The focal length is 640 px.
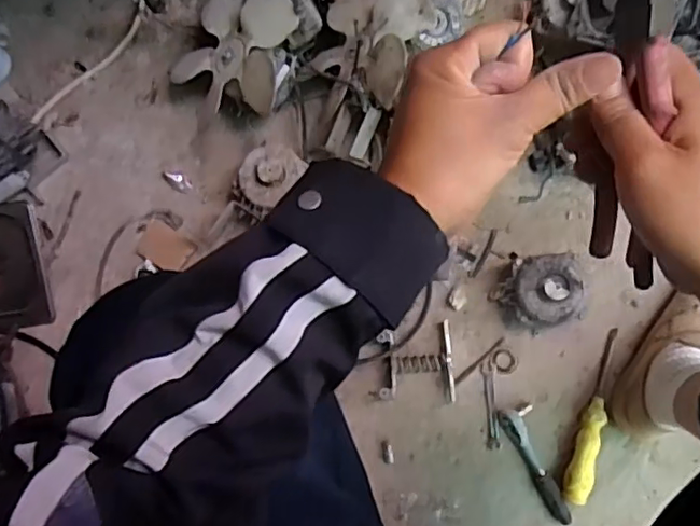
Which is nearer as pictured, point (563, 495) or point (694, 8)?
point (694, 8)

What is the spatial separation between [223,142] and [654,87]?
595 mm

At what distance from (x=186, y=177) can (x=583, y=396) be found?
55.8cm

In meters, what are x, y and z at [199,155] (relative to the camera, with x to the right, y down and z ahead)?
(-0.193, -0.137, 0.810)

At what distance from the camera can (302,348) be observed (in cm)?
27.8

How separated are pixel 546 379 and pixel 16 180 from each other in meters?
0.70

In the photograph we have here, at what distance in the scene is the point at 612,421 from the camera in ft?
2.47

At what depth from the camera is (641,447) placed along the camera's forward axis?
0.76 meters

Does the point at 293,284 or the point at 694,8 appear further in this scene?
the point at 694,8

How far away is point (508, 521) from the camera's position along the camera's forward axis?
2.462 feet

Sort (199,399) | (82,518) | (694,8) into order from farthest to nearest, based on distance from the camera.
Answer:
1. (694,8)
2. (199,399)
3. (82,518)

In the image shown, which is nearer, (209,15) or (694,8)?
(694,8)

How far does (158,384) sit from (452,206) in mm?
152

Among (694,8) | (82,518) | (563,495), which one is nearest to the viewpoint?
(82,518)

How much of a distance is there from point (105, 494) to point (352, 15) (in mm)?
641

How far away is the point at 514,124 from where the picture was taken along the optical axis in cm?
28.8

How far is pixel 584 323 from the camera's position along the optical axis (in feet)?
2.55

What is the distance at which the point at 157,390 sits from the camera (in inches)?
10.69

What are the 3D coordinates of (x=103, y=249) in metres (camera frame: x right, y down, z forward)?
(-0.312, -0.017, 0.798)

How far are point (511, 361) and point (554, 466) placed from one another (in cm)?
12.9

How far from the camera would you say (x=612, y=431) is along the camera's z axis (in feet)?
2.48

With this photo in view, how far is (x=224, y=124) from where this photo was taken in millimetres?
803

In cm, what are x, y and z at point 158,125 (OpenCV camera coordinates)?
(-24.9, -17.9, 82.0)
